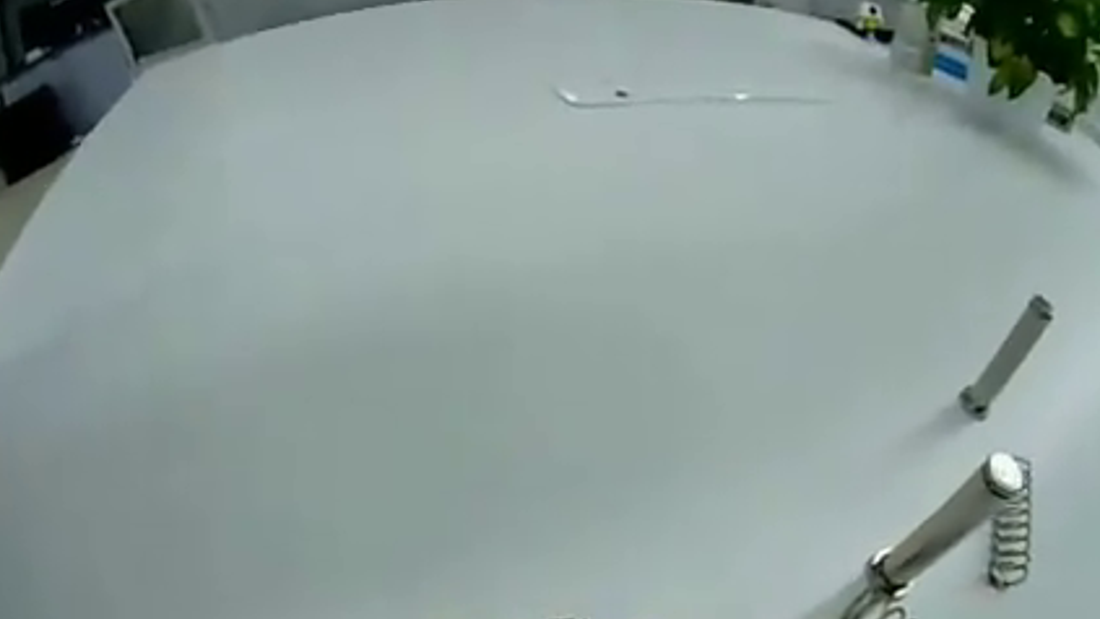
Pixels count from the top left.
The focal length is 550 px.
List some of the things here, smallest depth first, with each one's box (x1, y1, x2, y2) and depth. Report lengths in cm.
silver metal rod: [869, 453, 1025, 598]; 10.0 cm
metal spring: [988, 458, 1032, 590]; 14.5 cm
silver metal rod: [960, 294, 1053, 419]; 15.6 cm

